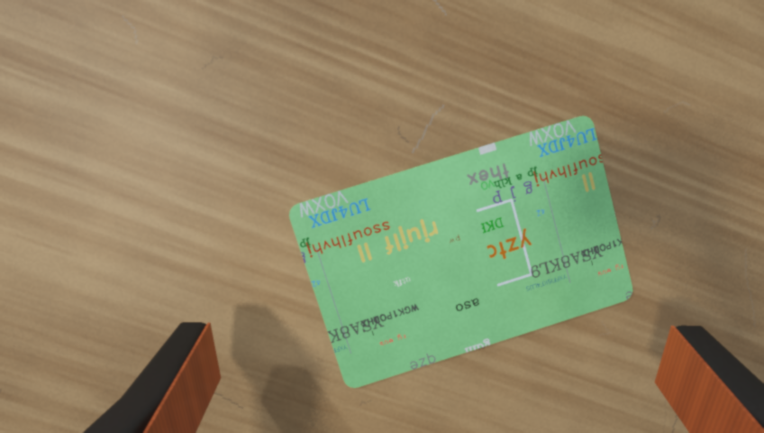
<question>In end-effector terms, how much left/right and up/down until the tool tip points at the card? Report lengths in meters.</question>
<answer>0.009 m to the right; 0.012 m up</answer>
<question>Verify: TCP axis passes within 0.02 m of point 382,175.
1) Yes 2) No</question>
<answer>2</answer>
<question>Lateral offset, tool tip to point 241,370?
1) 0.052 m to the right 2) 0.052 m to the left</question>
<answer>2</answer>
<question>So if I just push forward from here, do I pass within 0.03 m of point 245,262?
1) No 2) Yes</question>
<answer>1</answer>
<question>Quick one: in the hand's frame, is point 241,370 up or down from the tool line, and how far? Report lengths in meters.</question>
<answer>0.018 m down</answer>
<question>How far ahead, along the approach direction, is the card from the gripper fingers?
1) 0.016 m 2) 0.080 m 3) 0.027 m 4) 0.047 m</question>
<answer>3</answer>
